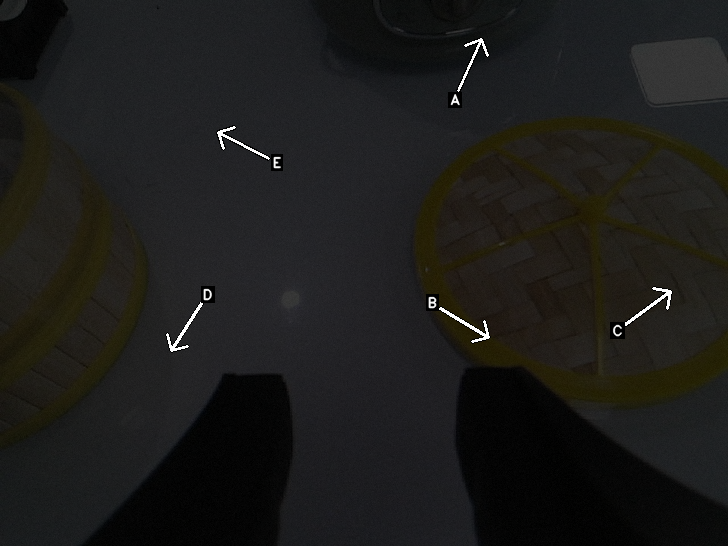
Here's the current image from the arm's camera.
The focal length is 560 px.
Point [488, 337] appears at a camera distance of 33.8 cm.
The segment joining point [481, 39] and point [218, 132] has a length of 23.9 cm.
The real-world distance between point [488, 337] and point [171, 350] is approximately 21.4 cm.
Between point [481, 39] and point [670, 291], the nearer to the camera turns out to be point [670, 291].
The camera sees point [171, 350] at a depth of 38.7 cm.
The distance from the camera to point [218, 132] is 50.2 cm.
